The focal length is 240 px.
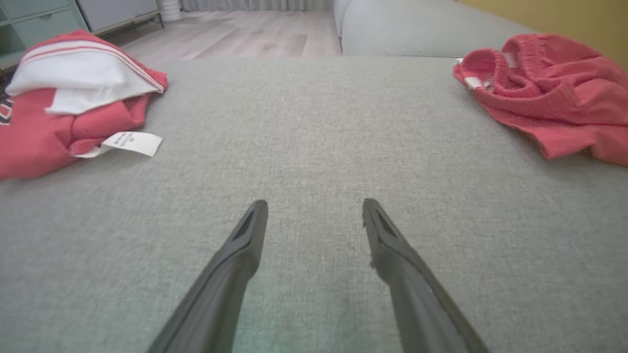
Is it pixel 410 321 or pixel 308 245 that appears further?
pixel 308 245

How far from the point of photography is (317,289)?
11.9cm

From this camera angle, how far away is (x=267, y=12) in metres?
2.91

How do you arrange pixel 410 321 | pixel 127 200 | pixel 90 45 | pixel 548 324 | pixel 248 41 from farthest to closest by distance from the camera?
pixel 248 41 → pixel 90 45 → pixel 127 200 → pixel 548 324 → pixel 410 321

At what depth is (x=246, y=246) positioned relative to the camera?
0.261 feet

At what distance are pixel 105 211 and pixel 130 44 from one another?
8.095 ft

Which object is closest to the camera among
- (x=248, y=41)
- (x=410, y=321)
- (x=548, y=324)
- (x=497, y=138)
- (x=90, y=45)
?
(x=410, y=321)

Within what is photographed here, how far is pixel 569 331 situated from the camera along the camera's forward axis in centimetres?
10.5

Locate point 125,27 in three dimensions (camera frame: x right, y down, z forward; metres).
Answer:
(-1.772, -1.507, 2.151)

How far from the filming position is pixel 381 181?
16.2 centimetres

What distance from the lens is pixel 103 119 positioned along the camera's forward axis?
19.1 centimetres

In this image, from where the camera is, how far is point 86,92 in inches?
7.71

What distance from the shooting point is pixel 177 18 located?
253.8 centimetres

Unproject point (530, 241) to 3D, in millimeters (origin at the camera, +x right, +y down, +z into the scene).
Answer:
(123, 31, 132)

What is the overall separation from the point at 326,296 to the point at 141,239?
0.11 metres

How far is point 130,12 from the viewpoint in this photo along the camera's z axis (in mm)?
1870

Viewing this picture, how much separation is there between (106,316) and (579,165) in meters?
0.31

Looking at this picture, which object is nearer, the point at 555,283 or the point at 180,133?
the point at 555,283

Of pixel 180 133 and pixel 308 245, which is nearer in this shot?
pixel 308 245

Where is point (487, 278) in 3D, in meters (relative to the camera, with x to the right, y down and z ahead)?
(0.089, 0.047, 0.120)

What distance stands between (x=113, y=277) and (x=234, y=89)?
21.3 centimetres

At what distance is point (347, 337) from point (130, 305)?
0.347ft

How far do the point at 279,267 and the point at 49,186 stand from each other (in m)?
0.19
